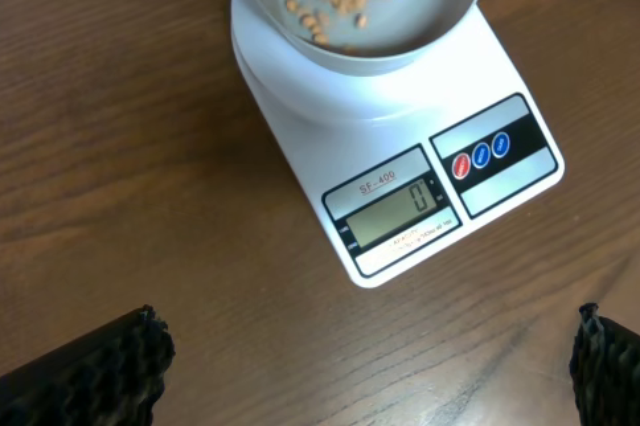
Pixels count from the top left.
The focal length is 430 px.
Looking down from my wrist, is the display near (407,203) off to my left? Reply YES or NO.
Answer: NO.
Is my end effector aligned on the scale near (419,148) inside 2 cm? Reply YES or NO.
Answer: NO.
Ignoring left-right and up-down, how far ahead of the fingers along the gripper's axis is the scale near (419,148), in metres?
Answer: 0.170 m.
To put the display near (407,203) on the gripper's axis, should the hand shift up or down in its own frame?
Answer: Down.
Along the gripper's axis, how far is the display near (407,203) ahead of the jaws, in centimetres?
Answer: 15.3 cm.
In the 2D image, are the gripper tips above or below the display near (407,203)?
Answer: Below.
